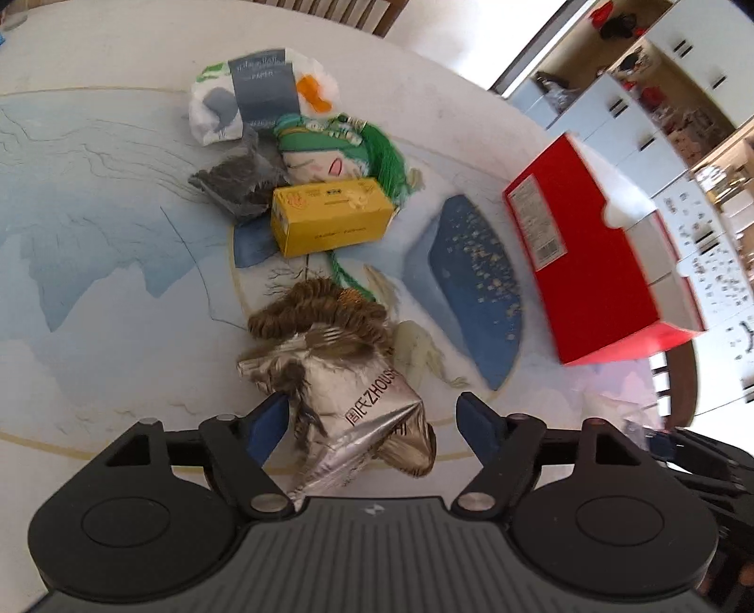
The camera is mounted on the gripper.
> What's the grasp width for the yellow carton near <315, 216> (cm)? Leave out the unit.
4.2
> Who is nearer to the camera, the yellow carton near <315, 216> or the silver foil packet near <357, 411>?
silver foil packet
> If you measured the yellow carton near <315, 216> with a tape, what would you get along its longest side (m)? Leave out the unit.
0.078
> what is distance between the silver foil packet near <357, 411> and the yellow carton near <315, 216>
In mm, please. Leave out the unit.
116
